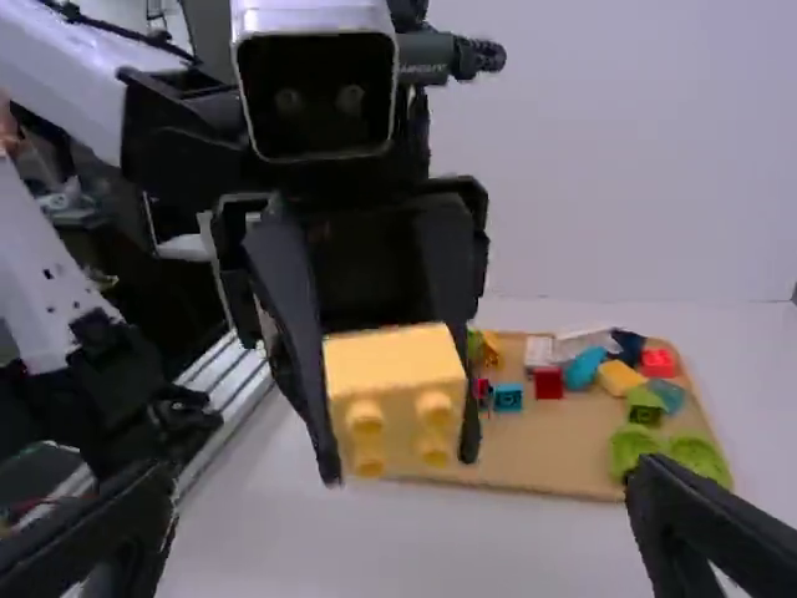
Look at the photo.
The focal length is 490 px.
In image coordinates where x increases rightward, what sign, negative or positive, does the horizontal displacement from the blue block at 579,374 to the yellow block at 396,383 have?
Negative

Splitting the image with a vertical line between the yellow block at 396,383 and the blue block at 579,374, is the yellow block at 396,383 in the right or left part?
Left

